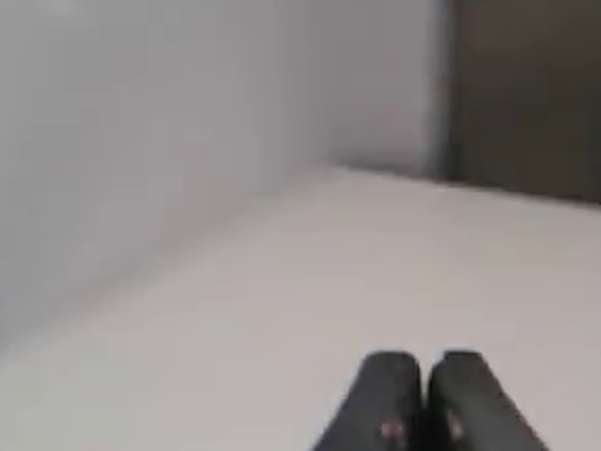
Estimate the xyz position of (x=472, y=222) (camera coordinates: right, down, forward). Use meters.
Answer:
(0.141, -0.002, 0.834)

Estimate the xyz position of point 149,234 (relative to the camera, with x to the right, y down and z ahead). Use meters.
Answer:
(-0.107, 0.006, 0.754)

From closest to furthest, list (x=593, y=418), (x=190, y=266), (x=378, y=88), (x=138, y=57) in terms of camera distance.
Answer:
(x=593, y=418) → (x=138, y=57) → (x=190, y=266) → (x=378, y=88)

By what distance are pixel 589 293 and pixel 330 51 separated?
30.7 centimetres

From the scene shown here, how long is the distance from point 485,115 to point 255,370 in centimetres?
225.0

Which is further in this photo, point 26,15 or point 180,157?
point 180,157

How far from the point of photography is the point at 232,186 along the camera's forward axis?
81.3 centimetres

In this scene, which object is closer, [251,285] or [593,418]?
[593,418]

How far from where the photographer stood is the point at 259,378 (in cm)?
64.7

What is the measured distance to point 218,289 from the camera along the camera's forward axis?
0.770 meters

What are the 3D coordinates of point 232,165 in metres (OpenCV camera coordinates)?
(-0.052, -0.046, 0.805)

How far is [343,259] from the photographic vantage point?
79.4 centimetres

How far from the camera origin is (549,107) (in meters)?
2.808

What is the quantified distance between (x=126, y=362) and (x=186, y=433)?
0.097 meters

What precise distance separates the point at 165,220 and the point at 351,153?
0.775ft

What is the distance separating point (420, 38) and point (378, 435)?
0.893 meters

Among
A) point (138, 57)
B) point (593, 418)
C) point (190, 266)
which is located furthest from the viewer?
point (190, 266)

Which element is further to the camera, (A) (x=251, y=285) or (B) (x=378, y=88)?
(B) (x=378, y=88)

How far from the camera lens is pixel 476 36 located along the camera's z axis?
9.763 feet

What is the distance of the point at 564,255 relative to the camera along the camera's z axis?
760 millimetres

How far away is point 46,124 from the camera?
0.652m

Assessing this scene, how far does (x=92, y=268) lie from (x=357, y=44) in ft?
1.039

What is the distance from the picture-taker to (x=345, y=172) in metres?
0.956
